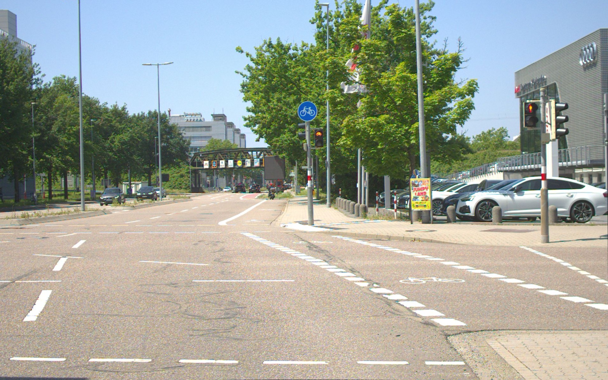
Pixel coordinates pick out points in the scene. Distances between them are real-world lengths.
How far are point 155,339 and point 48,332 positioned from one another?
3.73 feet

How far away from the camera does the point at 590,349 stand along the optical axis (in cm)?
912

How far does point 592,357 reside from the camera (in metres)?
8.76

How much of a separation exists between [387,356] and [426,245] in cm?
1417

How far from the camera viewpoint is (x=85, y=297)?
13137mm

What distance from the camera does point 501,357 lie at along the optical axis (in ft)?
29.2

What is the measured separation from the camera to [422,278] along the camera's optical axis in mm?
15102

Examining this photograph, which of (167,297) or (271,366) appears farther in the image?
(167,297)

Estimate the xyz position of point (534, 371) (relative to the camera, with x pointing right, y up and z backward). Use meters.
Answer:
(1.78, -1.41, -8.31)

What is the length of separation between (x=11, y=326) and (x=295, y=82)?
180 ft

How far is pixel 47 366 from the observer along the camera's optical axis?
842cm

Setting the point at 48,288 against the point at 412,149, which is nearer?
the point at 48,288

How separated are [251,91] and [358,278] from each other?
6456 cm

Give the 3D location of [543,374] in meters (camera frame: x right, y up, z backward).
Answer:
(1.80, -1.39, -8.06)

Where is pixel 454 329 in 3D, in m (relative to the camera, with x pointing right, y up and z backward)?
(1.47, -1.37, -10.43)

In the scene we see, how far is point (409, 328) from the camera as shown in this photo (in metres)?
10.5

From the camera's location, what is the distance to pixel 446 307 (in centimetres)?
1201

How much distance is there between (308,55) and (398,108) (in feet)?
105

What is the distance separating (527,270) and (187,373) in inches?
363

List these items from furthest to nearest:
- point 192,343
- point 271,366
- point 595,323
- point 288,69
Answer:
1. point 288,69
2. point 595,323
3. point 192,343
4. point 271,366

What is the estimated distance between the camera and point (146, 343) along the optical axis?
31.6ft

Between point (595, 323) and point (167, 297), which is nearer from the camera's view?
point (595, 323)

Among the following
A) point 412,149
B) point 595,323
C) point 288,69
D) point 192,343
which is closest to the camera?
point 192,343
